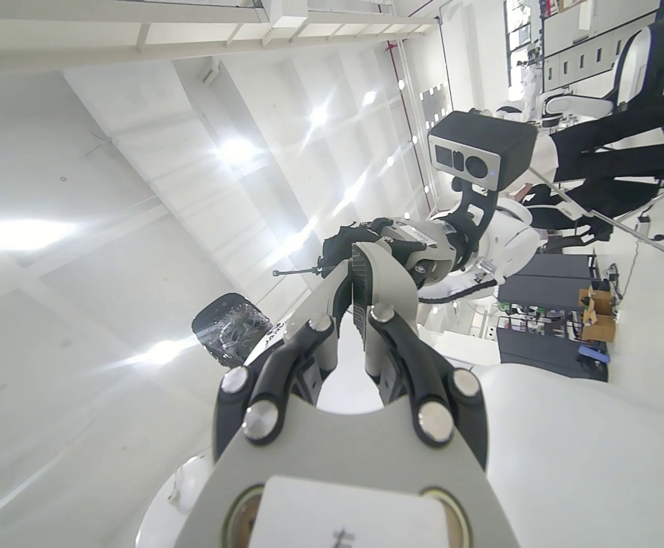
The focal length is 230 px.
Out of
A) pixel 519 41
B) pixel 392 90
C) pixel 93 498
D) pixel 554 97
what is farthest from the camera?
pixel 392 90

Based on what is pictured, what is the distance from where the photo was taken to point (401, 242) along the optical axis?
20.0 centimetres

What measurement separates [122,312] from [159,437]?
2.451 meters

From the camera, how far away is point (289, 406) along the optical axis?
61 mm

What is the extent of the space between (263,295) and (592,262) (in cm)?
680.7

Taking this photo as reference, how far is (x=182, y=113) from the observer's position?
4338 mm

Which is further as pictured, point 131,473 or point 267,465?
point 131,473

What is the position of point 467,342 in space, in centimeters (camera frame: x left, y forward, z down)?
(-284.5, 566.6, 211.4)

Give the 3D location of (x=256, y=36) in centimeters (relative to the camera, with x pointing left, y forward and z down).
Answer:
(193.2, 464.7, -442.6)

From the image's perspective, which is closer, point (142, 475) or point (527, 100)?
point (527, 100)

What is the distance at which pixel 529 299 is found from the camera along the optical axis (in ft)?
13.539

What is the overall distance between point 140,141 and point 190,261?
224.8 cm

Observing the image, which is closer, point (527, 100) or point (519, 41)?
point (527, 100)

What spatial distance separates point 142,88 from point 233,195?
7.110ft

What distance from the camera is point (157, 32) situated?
12.209 feet

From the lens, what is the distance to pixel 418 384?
62mm

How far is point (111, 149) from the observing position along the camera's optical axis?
402.6 cm

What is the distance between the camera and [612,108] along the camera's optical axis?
6.439ft

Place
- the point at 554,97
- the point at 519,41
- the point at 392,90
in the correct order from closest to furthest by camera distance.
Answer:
the point at 554,97 → the point at 519,41 → the point at 392,90

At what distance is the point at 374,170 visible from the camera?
686.9 centimetres

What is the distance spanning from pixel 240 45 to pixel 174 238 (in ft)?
13.248

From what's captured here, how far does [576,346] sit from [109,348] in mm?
7962

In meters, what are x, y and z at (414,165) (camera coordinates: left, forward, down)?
(-2.064, 7.651, -3.008)
